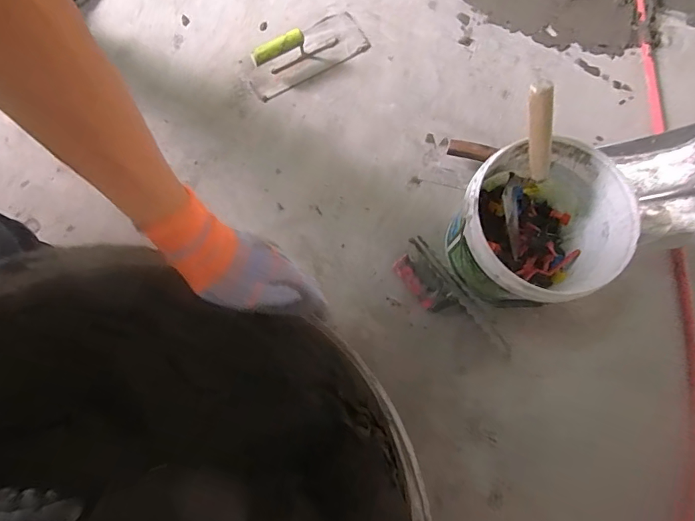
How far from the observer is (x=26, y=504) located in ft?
1.24

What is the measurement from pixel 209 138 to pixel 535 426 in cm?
83.6

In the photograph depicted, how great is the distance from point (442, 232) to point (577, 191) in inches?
9.68

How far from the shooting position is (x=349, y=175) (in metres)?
0.90

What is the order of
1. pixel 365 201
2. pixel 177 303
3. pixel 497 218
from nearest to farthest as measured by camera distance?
pixel 177 303 → pixel 497 218 → pixel 365 201

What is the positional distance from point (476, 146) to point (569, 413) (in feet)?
1.71

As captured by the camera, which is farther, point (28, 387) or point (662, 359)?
point (662, 359)

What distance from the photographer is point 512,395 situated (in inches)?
31.35

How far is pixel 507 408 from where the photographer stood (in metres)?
0.79

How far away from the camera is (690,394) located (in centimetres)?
79.4

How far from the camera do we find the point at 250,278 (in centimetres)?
34.7

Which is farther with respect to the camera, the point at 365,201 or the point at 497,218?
the point at 365,201

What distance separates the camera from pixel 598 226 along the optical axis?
2.325 ft

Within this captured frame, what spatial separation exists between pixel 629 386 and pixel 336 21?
0.95 meters

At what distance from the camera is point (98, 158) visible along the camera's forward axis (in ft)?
0.92

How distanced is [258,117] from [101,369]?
22.56 inches

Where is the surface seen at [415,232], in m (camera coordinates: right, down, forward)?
(0.136, -0.055, 0.854)

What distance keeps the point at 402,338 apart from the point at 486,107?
531mm

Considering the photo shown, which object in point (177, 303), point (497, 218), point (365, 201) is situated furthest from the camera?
point (365, 201)

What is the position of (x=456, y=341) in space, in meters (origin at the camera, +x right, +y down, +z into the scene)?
(0.210, 0.156, 0.829)

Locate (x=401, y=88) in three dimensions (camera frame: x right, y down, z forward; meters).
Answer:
(0.118, -0.375, 0.935)

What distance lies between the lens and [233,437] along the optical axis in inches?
30.04

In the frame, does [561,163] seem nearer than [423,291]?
Yes
